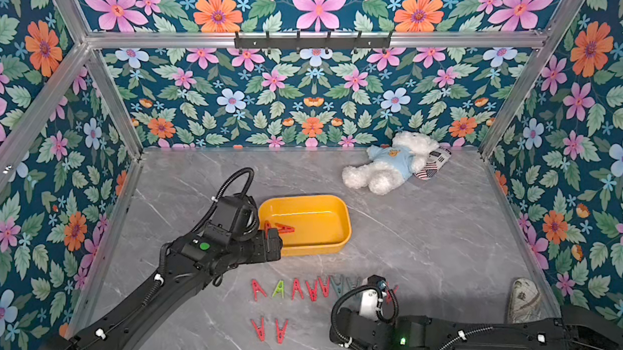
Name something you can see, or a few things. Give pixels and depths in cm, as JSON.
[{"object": "red clothespin row", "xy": [256, 287], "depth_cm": 91.9}, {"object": "white teddy bear blue shirt", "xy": [389, 166], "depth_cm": 108.0}, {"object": "patterned pouch near bear", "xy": [437, 158], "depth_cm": 115.9}, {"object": "black hook rail", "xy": [268, 42], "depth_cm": 93.8}]
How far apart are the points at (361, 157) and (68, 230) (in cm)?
86.0
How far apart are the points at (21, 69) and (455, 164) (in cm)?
118.8
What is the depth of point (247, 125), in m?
1.189
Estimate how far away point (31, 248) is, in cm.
79.6
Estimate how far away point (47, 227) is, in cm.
84.6
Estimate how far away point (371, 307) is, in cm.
73.6
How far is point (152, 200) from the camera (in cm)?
110.0
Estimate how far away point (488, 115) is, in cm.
116.1
